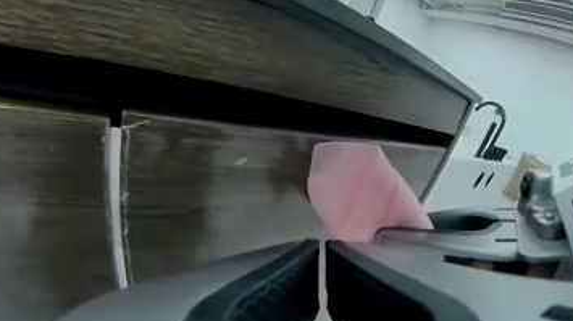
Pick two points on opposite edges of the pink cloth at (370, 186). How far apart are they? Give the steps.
Actual size ≈ 7.6 cm
Edges: (311, 200), (404, 179)
Size in pixels = √((404 − 311)² + (200 − 179)²) = 95 px
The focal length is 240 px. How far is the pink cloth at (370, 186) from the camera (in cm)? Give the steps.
Depth = focal length × actual size / size in pixels = 240 × 7.6 / 95 = 19.2 cm
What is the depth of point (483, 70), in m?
3.942
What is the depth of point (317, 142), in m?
0.187
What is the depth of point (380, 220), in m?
0.183
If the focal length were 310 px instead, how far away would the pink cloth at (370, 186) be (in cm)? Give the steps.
Depth = focal length × actual size / size in pixels = 310 × 7.6 / 95 = 24.8 cm
